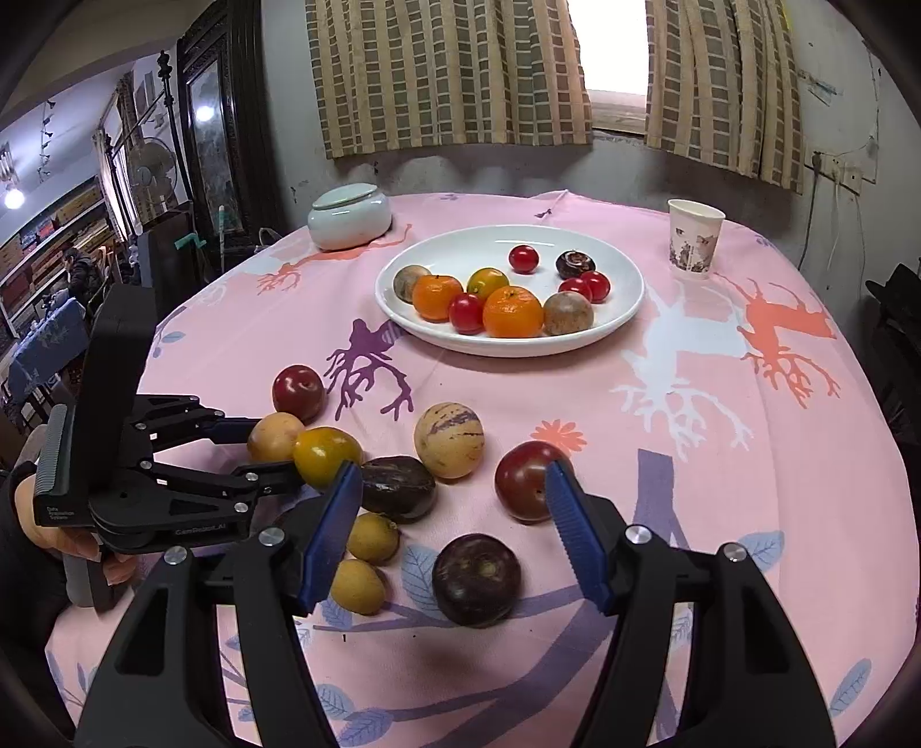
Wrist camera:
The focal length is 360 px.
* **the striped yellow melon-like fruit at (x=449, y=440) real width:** 3.6 cm
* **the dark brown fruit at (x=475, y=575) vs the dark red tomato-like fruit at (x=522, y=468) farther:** The dark red tomato-like fruit
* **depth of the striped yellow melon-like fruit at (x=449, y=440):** 17.6 cm
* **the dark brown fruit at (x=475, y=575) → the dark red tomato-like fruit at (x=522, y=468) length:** 5.5 cm
